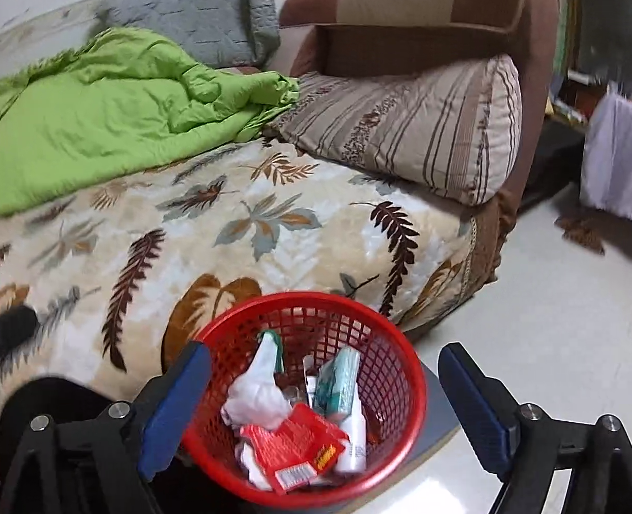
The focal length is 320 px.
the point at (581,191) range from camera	117.2 cm
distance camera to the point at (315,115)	71.7 cm
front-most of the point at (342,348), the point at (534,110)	The point at (342,348)
